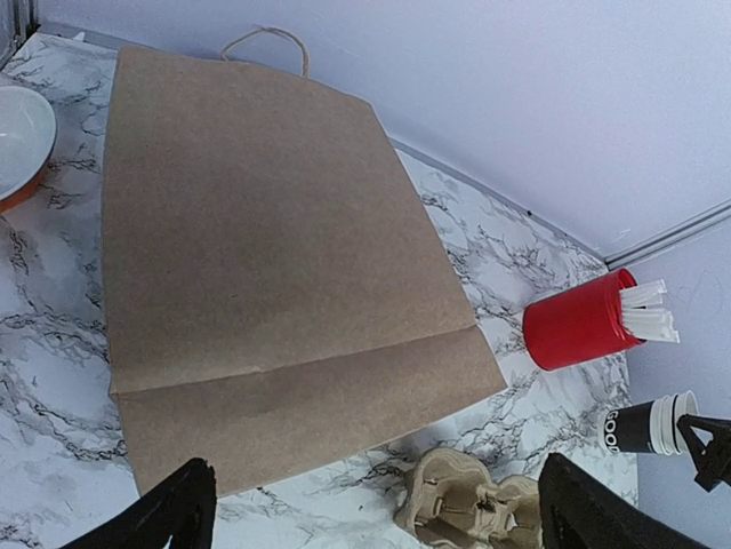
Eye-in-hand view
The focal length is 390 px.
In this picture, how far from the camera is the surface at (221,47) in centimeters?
37.2 centimeters.
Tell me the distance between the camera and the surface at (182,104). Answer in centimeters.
22.0 centimeters.
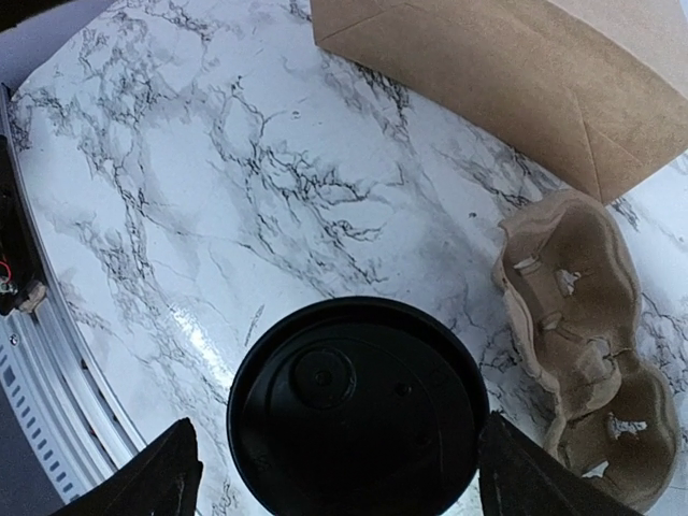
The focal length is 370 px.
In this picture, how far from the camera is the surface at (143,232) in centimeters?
25.0 centimeters.
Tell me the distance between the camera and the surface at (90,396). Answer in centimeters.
22.9 centimeters.
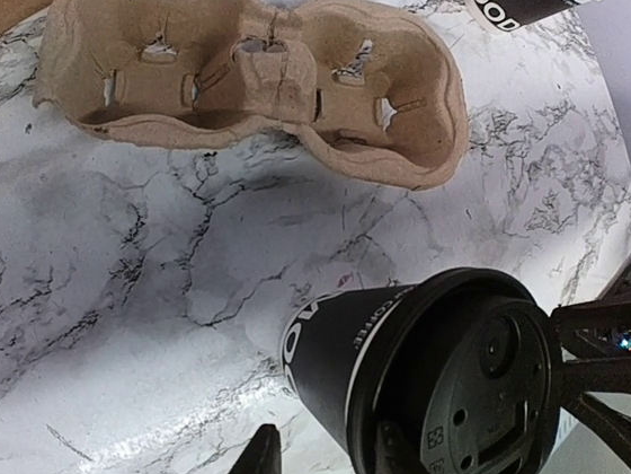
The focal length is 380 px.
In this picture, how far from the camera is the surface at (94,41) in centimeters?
14.2 centimeters.
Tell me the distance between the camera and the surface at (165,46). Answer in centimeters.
17.9 centimeters.
